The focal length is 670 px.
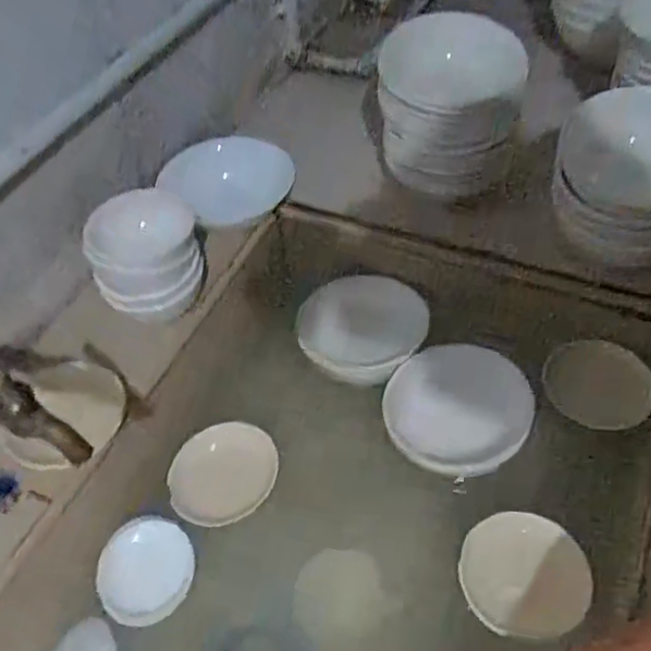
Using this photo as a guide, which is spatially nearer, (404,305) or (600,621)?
(600,621)

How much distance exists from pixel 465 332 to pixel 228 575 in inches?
14.44

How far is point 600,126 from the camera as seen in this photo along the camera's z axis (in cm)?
67.8

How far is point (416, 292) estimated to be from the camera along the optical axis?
2.555 ft

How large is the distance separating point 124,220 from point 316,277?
23.5cm

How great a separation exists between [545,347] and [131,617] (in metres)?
0.497

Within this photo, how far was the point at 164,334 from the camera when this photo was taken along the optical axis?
0.765m

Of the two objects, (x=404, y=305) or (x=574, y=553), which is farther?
(x=404, y=305)

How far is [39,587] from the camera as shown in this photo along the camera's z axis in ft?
2.220

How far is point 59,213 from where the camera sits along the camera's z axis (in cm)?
71.4

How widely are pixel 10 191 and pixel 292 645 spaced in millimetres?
535

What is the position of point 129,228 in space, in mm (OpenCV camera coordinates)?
(-189, -94, 650)

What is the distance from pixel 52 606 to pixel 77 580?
3.2 cm

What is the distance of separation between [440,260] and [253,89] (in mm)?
436

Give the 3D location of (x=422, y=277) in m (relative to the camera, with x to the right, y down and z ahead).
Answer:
(0.111, -0.055, 0.768)

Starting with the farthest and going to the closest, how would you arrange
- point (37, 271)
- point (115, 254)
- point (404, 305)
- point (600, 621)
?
1. point (404, 305)
2. point (37, 271)
3. point (115, 254)
4. point (600, 621)

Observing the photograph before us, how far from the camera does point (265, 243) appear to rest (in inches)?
31.04

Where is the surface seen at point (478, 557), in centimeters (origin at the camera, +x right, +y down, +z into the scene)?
(13.4, 20.4, 58.9)

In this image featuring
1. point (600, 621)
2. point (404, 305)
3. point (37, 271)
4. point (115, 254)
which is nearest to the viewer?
point (600, 621)

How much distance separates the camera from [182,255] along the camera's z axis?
2.140 ft

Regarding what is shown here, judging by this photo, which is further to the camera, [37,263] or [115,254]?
[37,263]

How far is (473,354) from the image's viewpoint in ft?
2.279

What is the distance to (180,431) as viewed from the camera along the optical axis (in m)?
0.720
